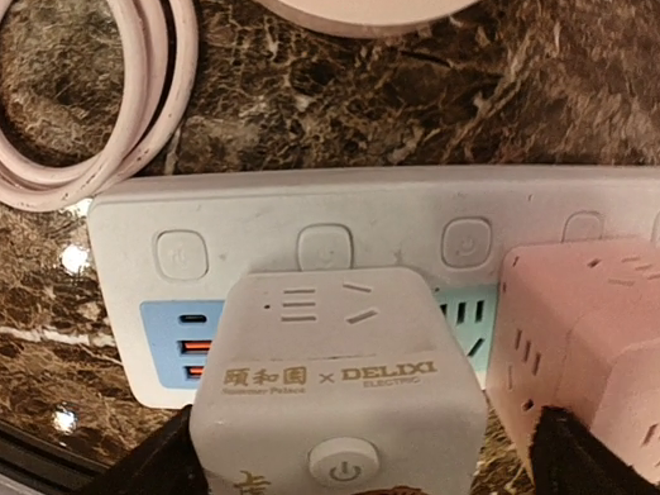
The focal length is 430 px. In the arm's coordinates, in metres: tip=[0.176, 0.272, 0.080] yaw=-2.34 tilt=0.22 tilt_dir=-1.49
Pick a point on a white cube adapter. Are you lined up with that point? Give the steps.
White cube adapter: pixel (335, 396)
Spot straight below the gripper: (374, 435)
Gap right in the picture ≈ -0.009 m
Gap up in the picture ≈ 0.027 m
Picture right, in the arm's axes = (cos(yaw), sin(yaw)) = (cos(-2.34), sin(-2.34)) = (-0.696, -0.718)
Picture up, in the arm's axes = (-sin(yaw), cos(yaw)) = (0.718, -0.696)
Move = gap right × picture right + gap up × picture up = -0.009 × (-0.696, -0.718) + 0.027 × (0.718, -0.696) = (0.026, -0.012) m
Target = tip + move = (0.176, 0.272) + (0.026, -0.012) = (0.202, 0.260) m
Distance to move = √(0.026² + (-0.012)²) = 0.029 m
Lined up (within 0.02 m)? 0.029 ≥ 0.02, so no
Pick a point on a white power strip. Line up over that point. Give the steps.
White power strip: pixel (175, 239)
Spot straight below the gripper: (374, 435)
Gap right in the picture ≈ -0.051 m
Gap up in the picture ≈ 0.038 m
Picture right, in the arm's axes = (cos(yaw), sin(yaw)) = (cos(-2.34), sin(-2.34)) = (-0.696, -0.718)
Picture up, in the arm's axes = (-sin(yaw), cos(yaw)) = (0.718, -0.696)
Move = gap right × picture right + gap up × picture up = -0.051 × (-0.696, -0.718) + 0.038 × (0.718, -0.696) = (0.063, 0.010) m
Target = tip + move = (0.176, 0.272) + (0.063, 0.010) = (0.239, 0.282) m
Distance to move = √(0.063² + 0.010²) = 0.064 m
Already lined up (within 0.02 m)? 0.064 ≥ 0.02, so no
